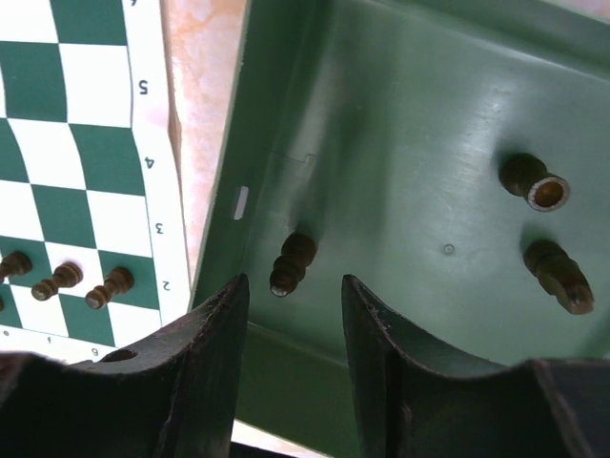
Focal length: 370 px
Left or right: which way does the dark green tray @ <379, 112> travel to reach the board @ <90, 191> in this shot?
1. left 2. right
1. left
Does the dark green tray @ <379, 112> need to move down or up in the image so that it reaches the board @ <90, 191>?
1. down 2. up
1. down
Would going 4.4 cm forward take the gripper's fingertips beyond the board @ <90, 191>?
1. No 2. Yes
1. No
